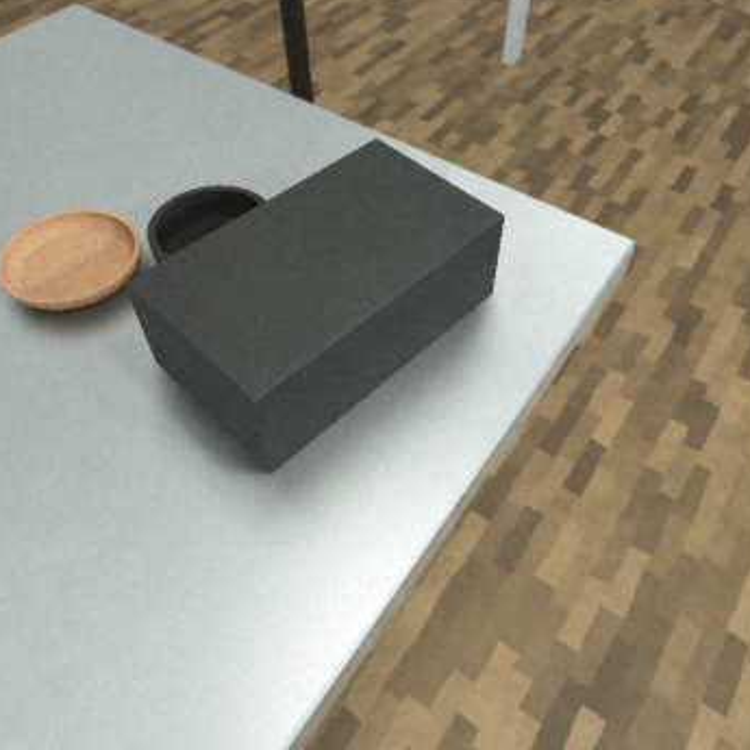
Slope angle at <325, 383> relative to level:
90 deg
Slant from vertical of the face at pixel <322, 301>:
90 deg
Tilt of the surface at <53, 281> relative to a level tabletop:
0 deg
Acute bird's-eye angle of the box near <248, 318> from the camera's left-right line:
44 deg
